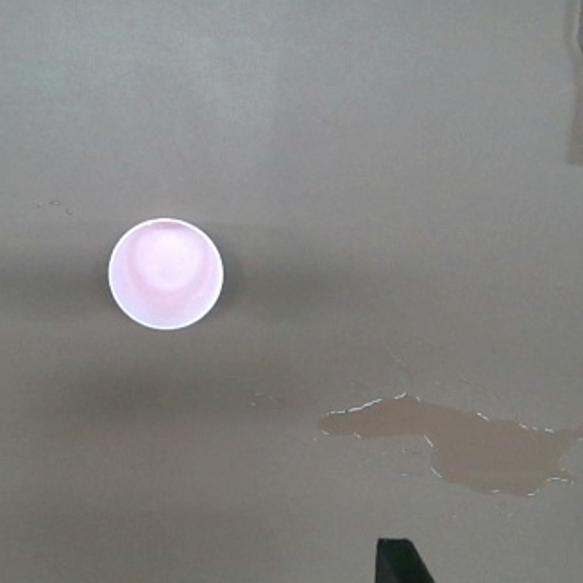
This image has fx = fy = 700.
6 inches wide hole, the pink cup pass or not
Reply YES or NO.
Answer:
YES
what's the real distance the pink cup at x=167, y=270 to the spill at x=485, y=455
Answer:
Roughly 12.6 inches in a straight line.
